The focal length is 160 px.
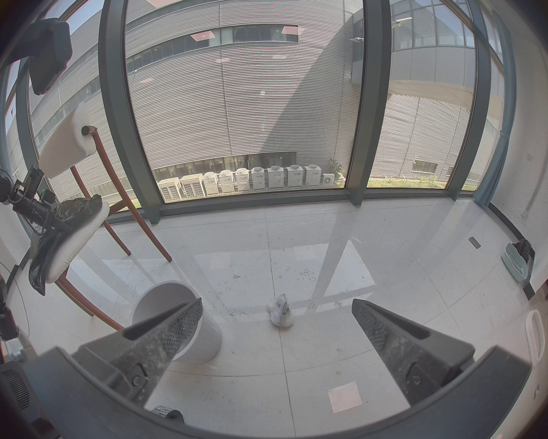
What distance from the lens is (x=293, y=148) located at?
0.933m

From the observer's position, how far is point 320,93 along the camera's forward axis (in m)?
0.741

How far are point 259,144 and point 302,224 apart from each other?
53.8 centimetres

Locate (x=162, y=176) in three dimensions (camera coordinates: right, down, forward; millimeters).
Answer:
(-765, -295, 936)

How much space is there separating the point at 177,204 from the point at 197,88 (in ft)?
2.482

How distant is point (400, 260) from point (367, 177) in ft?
1.778

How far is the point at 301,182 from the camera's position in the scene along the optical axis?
1075mm

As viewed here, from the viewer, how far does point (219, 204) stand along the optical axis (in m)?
1.024

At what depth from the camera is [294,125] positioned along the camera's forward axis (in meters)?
0.848

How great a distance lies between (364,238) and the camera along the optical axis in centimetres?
78.5

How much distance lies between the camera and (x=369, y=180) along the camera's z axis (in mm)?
1063

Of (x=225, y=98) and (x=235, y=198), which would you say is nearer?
(x=225, y=98)

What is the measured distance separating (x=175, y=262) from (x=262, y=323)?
0.532 m

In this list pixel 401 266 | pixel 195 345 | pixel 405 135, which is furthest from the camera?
pixel 405 135

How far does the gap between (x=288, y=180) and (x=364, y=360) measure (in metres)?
1.029

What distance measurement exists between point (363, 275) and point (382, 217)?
0.497 meters

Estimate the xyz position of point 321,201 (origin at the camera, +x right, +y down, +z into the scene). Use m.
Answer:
(0.332, -0.129, 1.072)

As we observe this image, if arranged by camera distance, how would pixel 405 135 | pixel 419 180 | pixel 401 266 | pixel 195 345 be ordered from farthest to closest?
pixel 419 180 → pixel 405 135 → pixel 401 266 → pixel 195 345

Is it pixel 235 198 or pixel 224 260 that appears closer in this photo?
pixel 224 260

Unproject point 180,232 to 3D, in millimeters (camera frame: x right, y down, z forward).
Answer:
(-574, 77, 882)

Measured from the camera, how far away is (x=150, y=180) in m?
0.892

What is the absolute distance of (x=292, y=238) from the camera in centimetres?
82.6

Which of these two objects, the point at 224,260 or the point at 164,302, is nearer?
the point at 164,302
